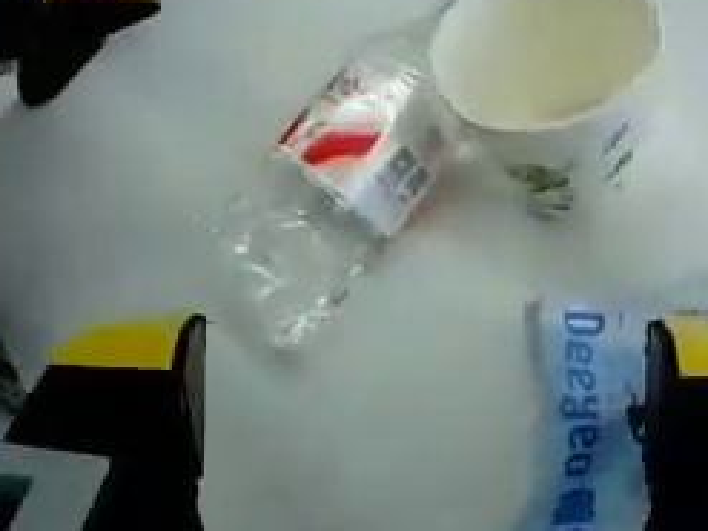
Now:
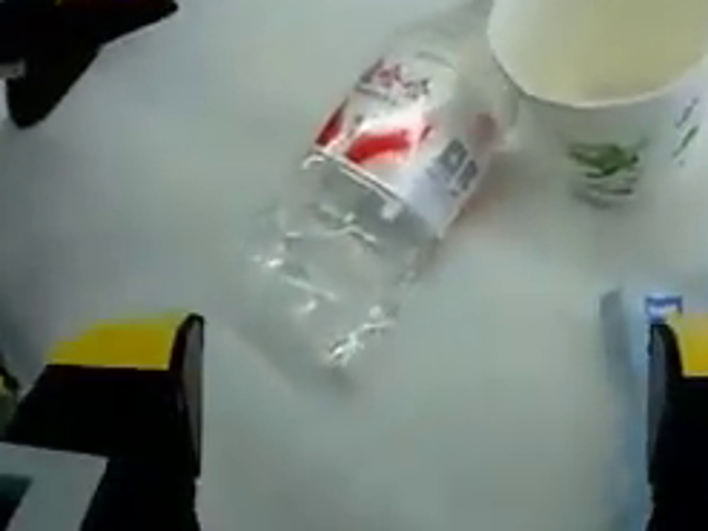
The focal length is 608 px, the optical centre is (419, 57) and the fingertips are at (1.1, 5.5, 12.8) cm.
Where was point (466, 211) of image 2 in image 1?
[416, 214]
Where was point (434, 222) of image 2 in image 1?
[381, 223]
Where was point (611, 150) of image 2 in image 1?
[538, 171]
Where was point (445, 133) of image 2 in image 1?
[396, 141]
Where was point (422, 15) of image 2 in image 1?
[395, 24]
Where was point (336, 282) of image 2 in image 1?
[292, 271]
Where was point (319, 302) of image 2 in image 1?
[273, 288]
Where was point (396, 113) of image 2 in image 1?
[355, 119]
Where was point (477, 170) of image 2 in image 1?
[426, 177]
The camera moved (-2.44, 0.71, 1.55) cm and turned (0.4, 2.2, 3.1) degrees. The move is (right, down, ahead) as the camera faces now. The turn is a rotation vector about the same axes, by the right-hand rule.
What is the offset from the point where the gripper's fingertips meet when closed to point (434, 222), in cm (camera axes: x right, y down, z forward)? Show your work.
In image 1: (381, 223)
Lens distortion: small
With the camera's turn undone = (381, 223) rotated by (-0.4, -2.2, -3.1) degrees = (367, 231)
Shift in x = 367 - 434 = -67 px
Pixels from centre = 367 - 419 = -52 px
Depth = (focal length * move right - pixels from centre * move ahead) / shift = (608 * (-2.44) - (-52) * 1.55) / (-67) = (-1483.52 - (-80.6)) / (-67) = -1402.92 / (-67) = 20.9 cm
Right of the camera = (x - centre x) * depth / focal length = (434 - 419) * 20.9 / 608 = 0.5 cm
Down from the camera = (y - centre y) * depth / focal length = (222 - 57) * 20.9 / 608 = 5.7 cm
From the fingertips = (right, down, depth) - fingertips = (0.5, 5.7, 20.9) - (1.1, 5.5, 12.8) = (-0.6, 0.2, 8.1) cm
Between the fingers? no
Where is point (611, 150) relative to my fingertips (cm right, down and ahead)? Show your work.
In image 1: (538, 171)
Lens distortion: small
With the camera's turn undone = (538, 171) rotated by (-0.4, -2.2, -3.1) degrees = (520, 169)
Shift in x = 520 - 611 = -91 px
Pixels from centre = 520 - 419 = 101 px
Depth = (focal length * move right - pixels from centre * move ahead) / shift = (608 * (-2.44) - 101 * 1.55) / (-91) = (-1483.52 - 156.55) / (-91) = -1640.07 / (-91) = 18.0 cm
Right of the camera: about 6.0 cm
Down from the camera: about 2.9 cm
From the fingertips = (right, down, depth) - fingertips = (6.0, 2.9, 18.0) - (1.1, 5.5, 12.8) = (4.9, -2.6, 5.2) cm
Between the fingers? no
